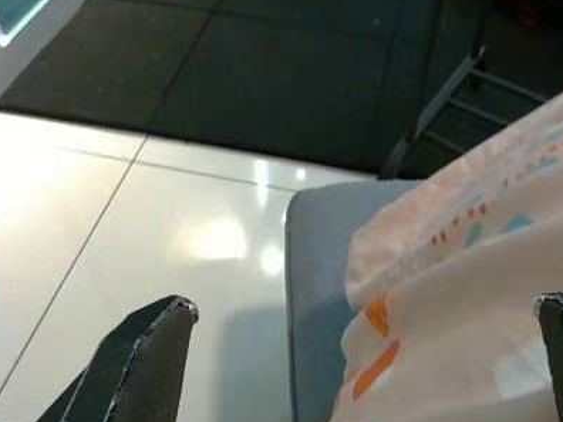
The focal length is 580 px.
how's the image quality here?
a bit soft and grainy, with bright glare
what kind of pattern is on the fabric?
it has scattered orange and blue shapes on a pale background.
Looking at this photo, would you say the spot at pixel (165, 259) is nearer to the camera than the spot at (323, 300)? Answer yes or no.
No
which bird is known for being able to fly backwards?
the hummingbird
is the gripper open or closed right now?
it's open, with its two fingers spread wide apart.
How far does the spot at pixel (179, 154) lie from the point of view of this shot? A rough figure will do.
1.20 m
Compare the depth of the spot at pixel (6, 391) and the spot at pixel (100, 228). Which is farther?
The spot at pixel (100, 228)
